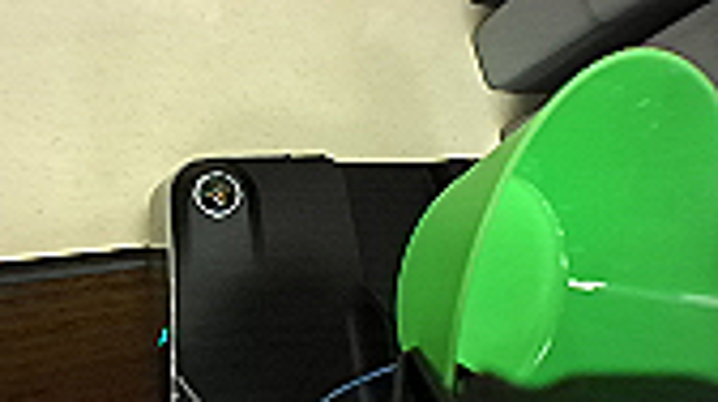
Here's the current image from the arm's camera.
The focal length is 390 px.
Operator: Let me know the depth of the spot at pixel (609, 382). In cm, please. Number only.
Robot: 8.1
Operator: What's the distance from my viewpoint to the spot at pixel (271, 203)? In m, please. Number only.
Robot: 0.499
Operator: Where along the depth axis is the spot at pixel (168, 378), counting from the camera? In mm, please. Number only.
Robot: 406
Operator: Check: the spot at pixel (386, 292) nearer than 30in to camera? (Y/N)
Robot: Y.
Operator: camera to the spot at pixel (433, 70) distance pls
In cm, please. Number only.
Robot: 98.2
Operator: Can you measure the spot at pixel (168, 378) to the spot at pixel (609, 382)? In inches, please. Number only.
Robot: 17.2
